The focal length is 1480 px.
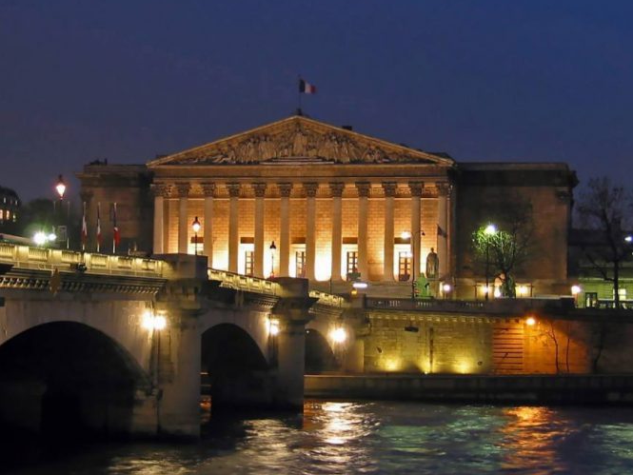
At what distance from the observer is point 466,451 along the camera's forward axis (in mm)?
59601

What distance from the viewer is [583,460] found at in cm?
5773

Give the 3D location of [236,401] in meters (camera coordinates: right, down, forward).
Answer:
(-4.07, 8.34, 75.33)

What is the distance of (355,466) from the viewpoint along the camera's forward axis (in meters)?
54.5

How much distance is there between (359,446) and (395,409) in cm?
1741

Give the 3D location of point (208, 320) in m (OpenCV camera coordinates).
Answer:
(-4.55, 3.51, 62.64)

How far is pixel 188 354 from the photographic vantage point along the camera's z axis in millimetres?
58137

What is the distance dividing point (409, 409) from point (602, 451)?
18.6 m

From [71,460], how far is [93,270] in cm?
734

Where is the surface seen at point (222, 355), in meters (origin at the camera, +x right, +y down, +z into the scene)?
(-4.86, 6.08, 76.26)

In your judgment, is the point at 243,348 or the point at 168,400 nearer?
the point at 168,400

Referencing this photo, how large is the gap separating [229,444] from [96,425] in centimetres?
553

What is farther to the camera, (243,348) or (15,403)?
(243,348)

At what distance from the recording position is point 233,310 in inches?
2646

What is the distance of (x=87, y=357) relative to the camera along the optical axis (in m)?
56.3

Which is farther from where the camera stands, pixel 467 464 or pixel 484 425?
pixel 484 425

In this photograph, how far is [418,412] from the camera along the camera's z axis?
76.2 meters

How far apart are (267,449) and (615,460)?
1363 cm

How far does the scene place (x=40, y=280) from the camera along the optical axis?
45.8m

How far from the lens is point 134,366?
5621 cm

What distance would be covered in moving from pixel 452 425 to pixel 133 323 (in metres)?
20.5
